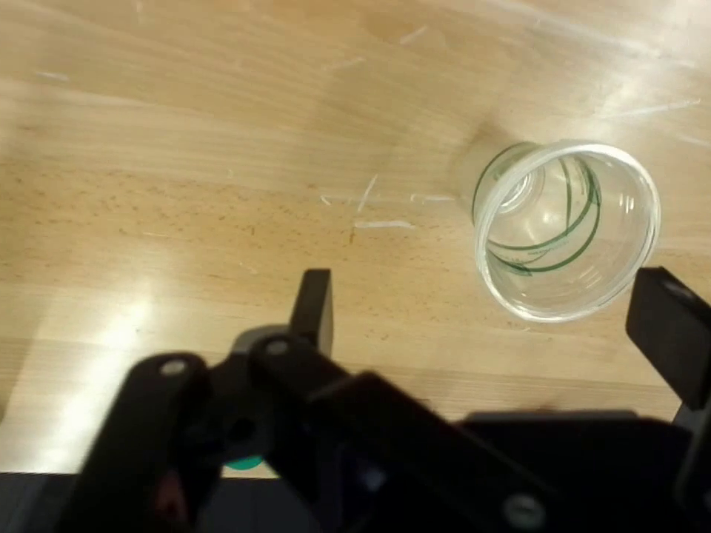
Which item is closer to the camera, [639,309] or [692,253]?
[639,309]

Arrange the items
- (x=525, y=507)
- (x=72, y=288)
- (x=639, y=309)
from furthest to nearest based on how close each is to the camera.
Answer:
(x=72, y=288), (x=639, y=309), (x=525, y=507)

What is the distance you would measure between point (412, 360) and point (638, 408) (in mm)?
225

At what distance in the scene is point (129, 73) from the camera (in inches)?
12.68

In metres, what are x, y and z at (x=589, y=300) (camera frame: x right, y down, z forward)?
(0.134, 0.019, 0.301)

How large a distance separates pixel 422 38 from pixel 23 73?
0.228 m

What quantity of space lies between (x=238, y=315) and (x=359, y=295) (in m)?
0.087

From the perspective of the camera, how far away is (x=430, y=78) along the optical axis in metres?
0.339

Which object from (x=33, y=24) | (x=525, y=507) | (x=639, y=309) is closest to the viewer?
(x=525, y=507)

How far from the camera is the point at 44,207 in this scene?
0.349 m

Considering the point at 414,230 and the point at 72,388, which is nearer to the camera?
the point at 414,230

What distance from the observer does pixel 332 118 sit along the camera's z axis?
34.3 cm

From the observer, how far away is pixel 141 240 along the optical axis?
0.364 m

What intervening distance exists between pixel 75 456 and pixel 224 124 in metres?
0.288

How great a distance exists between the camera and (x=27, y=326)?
0.383 m

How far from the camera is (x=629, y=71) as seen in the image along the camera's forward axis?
13.76 inches

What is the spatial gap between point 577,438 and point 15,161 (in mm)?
355

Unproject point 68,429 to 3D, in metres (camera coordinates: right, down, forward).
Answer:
(-0.214, 0.123, 0.425)

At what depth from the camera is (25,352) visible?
1.285 feet

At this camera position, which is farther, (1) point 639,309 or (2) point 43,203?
(2) point 43,203

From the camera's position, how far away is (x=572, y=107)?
1.168 feet

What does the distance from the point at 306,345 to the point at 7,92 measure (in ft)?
0.986

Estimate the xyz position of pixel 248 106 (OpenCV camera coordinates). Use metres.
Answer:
(-0.064, -0.097, 0.336)
